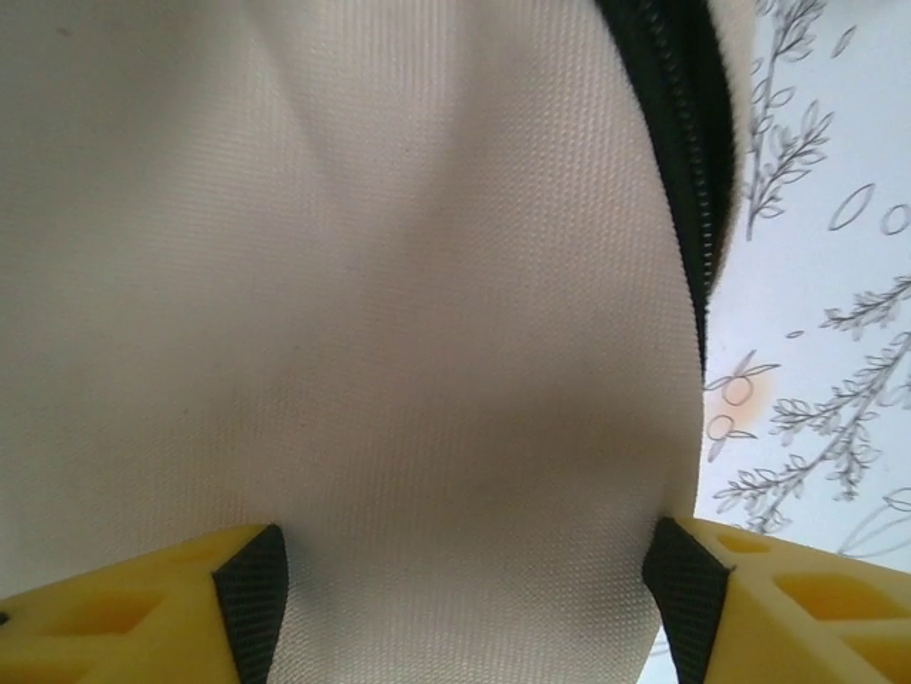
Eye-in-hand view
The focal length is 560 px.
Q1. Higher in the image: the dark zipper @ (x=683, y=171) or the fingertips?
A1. the dark zipper @ (x=683, y=171)

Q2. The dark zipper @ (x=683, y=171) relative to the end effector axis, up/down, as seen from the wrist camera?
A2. up by 2.3 inches

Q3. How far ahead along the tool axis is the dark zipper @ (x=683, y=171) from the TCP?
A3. 0.9 inches

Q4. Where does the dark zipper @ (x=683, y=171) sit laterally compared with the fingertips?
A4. right by 1.4 inches

